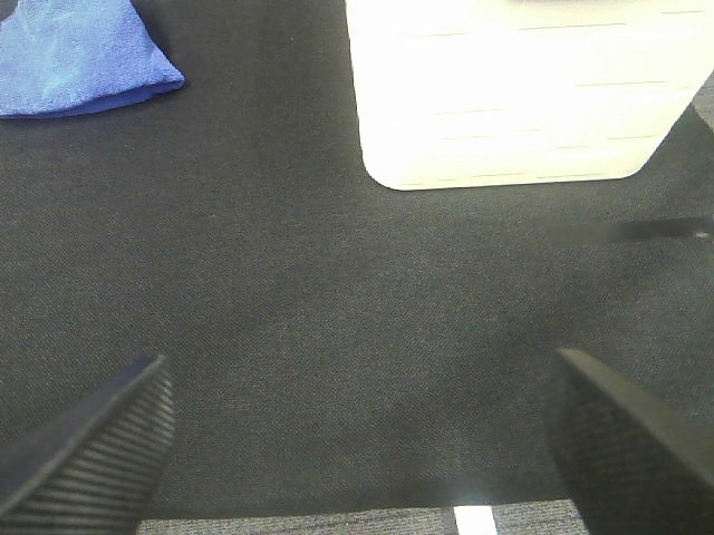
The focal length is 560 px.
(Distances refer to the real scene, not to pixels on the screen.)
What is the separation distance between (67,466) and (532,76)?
1.020 ft

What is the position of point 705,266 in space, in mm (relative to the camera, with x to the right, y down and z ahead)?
(233, 12, 377)

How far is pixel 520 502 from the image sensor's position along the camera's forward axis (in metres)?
0.302

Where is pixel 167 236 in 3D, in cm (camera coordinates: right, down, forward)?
(-13.8, -0.8, 40.8)

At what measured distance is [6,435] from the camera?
33.2 centimetres

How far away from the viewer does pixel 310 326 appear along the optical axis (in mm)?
364

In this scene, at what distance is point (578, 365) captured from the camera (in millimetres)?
100

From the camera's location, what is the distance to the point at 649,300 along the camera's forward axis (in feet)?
1.197

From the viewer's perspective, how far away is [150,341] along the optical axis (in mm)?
362

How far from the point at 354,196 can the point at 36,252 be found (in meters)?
0.232

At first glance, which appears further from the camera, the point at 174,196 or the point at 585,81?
the point at 174,196

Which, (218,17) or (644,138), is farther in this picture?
(218,17)

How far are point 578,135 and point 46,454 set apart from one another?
36.3 centimetres

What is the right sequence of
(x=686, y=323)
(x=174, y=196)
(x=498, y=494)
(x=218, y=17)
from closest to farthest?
(x=498, y=494) < (x=686, y=323) < (x=174, y=196) < (x=218, y=17)

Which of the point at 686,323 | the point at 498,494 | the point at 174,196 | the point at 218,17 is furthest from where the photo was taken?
the point at 218,17

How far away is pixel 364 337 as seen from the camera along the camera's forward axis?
0.358 metres

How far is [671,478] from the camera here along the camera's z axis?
7.7 cm

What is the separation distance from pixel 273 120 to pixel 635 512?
16.80 inches

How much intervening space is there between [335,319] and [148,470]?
0.882 ft

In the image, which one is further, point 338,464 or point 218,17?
point 218,17

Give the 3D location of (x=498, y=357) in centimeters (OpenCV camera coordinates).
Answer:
(8.7, 6.8, 34.7)

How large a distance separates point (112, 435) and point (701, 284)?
0.386 m

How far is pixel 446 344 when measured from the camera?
1.158 feet
